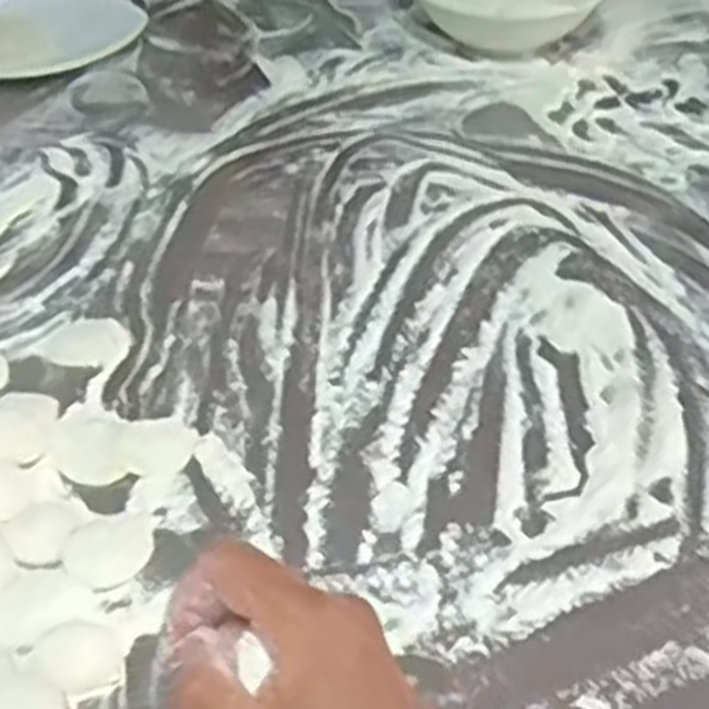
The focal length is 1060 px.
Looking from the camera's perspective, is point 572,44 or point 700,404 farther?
point 572,44

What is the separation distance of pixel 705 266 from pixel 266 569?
0.466 meters

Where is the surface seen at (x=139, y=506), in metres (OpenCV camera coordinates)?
(-0.109, 0.077, 0.535)

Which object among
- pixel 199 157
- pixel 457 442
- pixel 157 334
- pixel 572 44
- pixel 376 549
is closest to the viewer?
pixel 376 549

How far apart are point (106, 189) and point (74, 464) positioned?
0.988ft

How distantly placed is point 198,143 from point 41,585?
439mm

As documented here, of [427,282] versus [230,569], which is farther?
[427,282]

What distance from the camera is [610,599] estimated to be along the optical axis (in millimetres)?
489

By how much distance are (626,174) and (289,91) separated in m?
0.297

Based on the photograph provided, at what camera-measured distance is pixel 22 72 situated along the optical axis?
3.150 feet

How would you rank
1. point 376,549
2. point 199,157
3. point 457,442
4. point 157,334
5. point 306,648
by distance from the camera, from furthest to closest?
point 199,157, point 157,334, point 457,442, point 376,549, point 306,648

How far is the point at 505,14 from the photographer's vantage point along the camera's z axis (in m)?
0.901

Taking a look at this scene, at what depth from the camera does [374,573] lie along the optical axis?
502 mm

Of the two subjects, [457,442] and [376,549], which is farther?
[457,442]

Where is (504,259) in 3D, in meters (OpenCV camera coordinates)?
(0.100, -0.064, 0.708)

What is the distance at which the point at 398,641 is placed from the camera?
0.472 metres

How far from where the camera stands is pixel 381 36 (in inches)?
39.43

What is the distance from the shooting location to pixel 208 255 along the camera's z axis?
718 mm

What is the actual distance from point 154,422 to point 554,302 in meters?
0.260

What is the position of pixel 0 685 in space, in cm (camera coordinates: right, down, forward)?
(-15.0, 14.0, 44.5)

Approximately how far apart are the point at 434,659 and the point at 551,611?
61 mm

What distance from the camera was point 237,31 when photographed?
1.008 meters

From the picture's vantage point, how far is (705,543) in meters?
0.514
